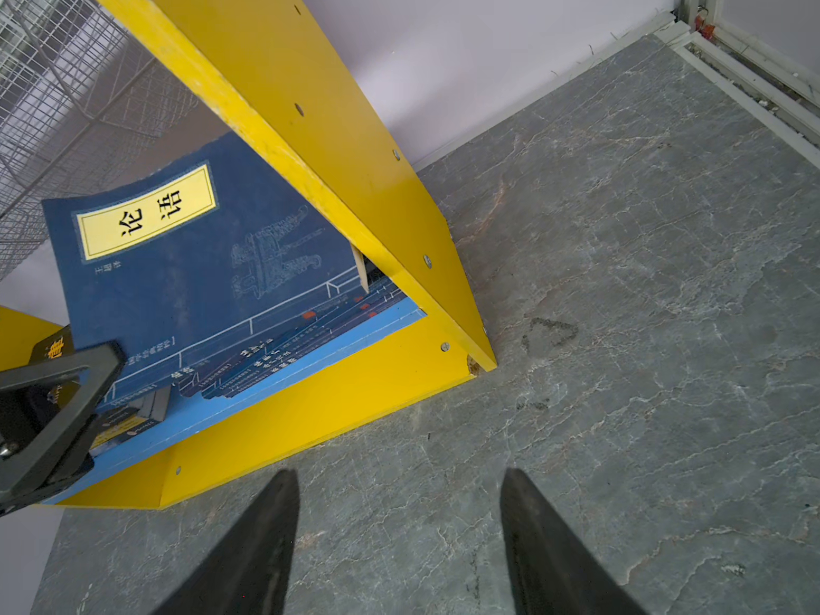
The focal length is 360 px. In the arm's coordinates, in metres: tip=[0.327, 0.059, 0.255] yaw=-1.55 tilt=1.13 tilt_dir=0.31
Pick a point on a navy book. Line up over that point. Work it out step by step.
Navy book: at (204, 264)
Where the gripper would land: (561, 519)
Error right in the image ≈ -0.135 m
Error up in the image ≈ 0.122 m
Image right, in the arm's axes = (cos(yaw), sin(yaw)) = (cos(-1.55), sin(-1.55)) = (0.021, -1.000)
Image up, in the arm's axes = (-sin(yaw), cos(yaw)) = (1.000, 0.021)
Move = error right * image right + error up * image up = -0.135 * (0.021, -1.000) + 0.122 * (1.000, 0.021) = (0.119, 0.138) m
Target = tip + move = (0.327, 0.059) + (0.119, 0.138) = (0.446, 0.197) m
Distance to move = sqrt(0.119^2 + 0.138^2) = 0.182 m
Lined up already (within 0.02 m)? 0.182 >= 0.02, so no
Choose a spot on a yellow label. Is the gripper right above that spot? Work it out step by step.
Yellow label: at (130, 222)
Where the gripper would land: (561, 519)
Error right in the image ≈ -0.183 m
Error up in the image ≈ 0.152 m
Image right, in the arm's axes = (cos(yaw), sin(yaw)) = (cos(-1.55), sin(-1.55)) = (0.021, -1.000)
Image up, in the arm's axes = (-sin(yaw), cos(yaw)) = (1.000, 0.021)
Move = error right * image right + error up * image up = -0.183 * (0.021, -1.000) + 0.152 * (1.000, 0.021) = (0.148, 0.186) m
Target = tip + move = (0.327, 0.059) + (0.148, 0.186) = (0.475, 0.245) m
Distance to move = sqrt(0.148^2 + 0.186^2) = 0.238 m
Lined up (within 0.02 m)? 0.238 >= 0.02, so no
